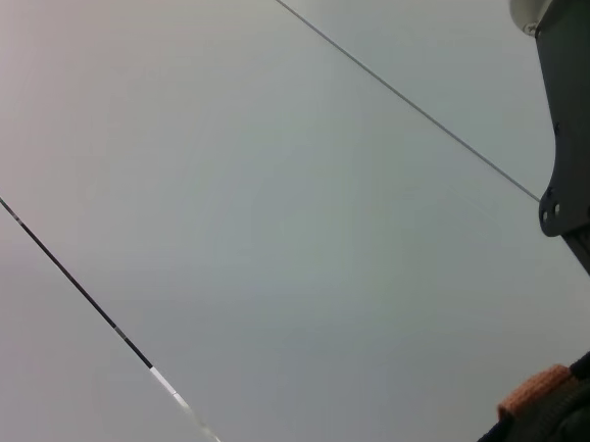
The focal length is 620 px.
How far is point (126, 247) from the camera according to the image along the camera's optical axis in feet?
1.941

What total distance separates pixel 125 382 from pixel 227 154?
0.794 ft

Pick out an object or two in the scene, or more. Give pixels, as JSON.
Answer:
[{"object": "bag", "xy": [561, 431]}]

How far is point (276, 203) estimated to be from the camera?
2.007 feet

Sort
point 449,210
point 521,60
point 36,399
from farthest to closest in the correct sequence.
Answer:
point 521,60
point 449,210
point 36,399

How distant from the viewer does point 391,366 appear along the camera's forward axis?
1.771 ft

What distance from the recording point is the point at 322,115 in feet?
2.159

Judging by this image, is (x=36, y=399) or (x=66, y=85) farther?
(x=66, y=85)

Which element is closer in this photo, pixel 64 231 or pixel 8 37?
pixel 64 231

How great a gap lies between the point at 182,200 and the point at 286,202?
0.102m

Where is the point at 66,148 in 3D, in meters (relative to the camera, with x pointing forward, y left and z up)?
(0.641, 0.232, 0.074)

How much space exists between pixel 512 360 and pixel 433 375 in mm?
71

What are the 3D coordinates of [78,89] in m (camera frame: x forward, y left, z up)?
(0.673, 0.232, 0.141)

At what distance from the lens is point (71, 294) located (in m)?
0.572

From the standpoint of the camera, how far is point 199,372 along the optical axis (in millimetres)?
540

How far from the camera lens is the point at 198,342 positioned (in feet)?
1.809

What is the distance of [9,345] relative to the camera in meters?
0.552

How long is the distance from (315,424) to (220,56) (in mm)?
405
